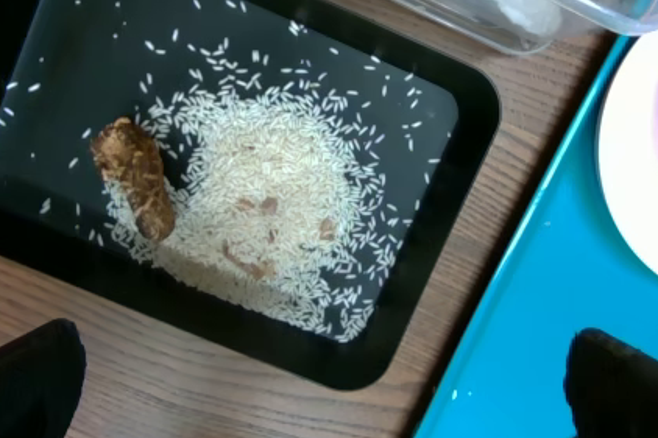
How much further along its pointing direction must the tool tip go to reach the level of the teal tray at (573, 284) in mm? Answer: 176 millimetres
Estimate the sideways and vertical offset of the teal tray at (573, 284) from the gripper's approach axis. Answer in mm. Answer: right 151 millimetres / down 127 millimetres
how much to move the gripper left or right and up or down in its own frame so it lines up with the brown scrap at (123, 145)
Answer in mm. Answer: left 108 millimetres / down 35 millimetres
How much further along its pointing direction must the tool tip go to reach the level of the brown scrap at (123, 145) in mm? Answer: 177 millimetres
